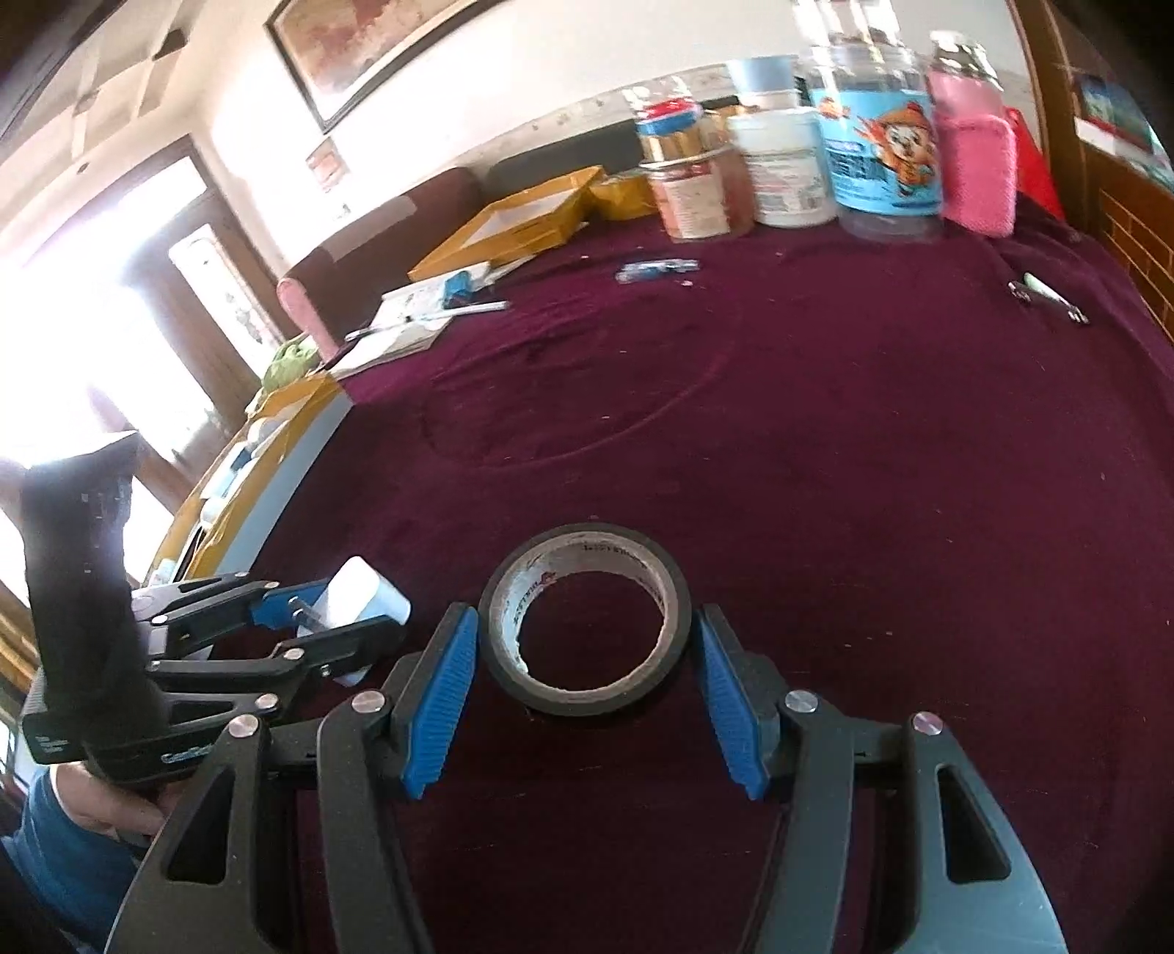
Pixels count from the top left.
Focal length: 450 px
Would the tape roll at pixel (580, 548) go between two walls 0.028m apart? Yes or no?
No.

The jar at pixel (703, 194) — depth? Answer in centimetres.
30.2

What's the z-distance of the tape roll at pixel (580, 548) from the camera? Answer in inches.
5.1

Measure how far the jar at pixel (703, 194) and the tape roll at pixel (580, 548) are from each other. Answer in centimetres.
32.7

